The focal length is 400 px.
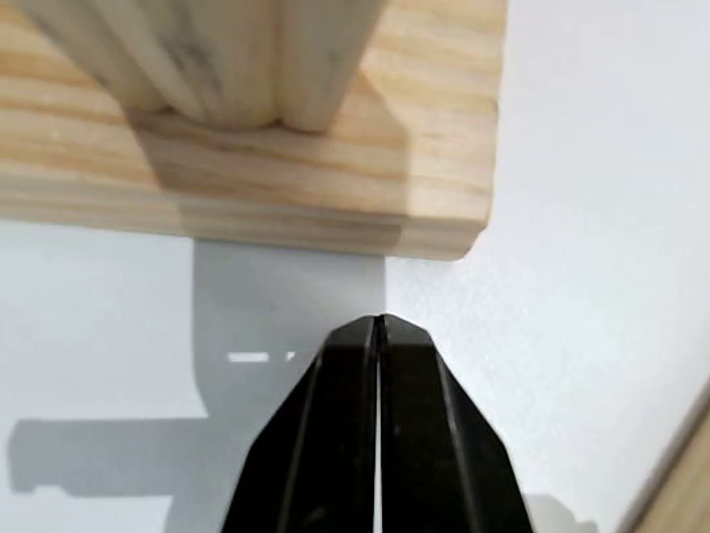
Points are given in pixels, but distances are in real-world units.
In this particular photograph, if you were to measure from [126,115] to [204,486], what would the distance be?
80mm

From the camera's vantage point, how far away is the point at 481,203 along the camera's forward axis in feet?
0.277

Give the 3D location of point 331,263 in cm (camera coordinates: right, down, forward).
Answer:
(-0.6, -0.1, 10.3)

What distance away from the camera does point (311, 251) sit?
103 millimetres

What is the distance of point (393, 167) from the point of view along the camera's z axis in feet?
0.273

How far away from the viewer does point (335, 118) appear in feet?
0.265

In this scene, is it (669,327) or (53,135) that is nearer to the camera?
(53,135)

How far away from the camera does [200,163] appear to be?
0.265 feet

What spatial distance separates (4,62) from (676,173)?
6.09 inches

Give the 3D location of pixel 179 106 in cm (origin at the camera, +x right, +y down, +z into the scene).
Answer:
(-3.1, -2.8, 7.7)

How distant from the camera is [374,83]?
86 millimetres

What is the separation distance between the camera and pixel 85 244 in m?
0.101

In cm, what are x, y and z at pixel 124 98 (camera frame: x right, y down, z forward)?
(-4.1, -3.0, 7.7)

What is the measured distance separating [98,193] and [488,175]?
0.078m

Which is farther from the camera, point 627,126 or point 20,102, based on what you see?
point 627,126

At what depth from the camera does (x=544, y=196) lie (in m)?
0.105

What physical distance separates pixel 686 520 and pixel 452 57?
116 millimetres

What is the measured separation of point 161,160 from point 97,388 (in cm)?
5.7

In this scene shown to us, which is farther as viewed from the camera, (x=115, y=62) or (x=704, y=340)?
(x=704, y=340)

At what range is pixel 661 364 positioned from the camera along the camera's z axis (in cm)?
9.9

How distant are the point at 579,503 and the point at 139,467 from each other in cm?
10.7
